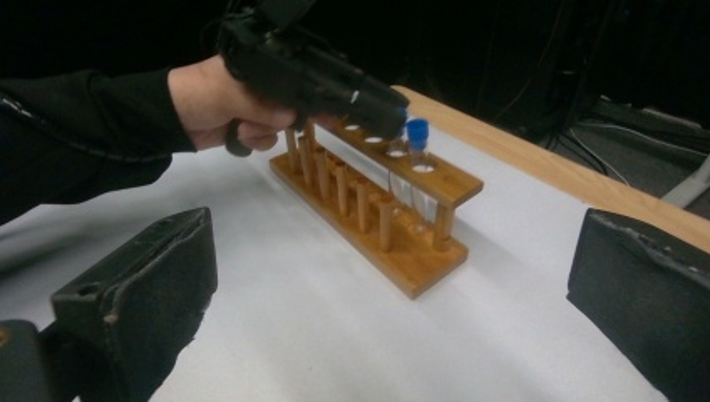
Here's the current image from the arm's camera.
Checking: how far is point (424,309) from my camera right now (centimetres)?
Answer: 28.4 centimetres.
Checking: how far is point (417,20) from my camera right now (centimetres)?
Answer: 151.8 centimetres.
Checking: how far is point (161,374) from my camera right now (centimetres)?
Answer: 6.9 centimetres.
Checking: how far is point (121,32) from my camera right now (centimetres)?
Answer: 80.6 centimetres.
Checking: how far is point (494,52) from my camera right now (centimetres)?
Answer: 142.6 centimetres.
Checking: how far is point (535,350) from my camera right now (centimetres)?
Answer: 25.5 centimetres.
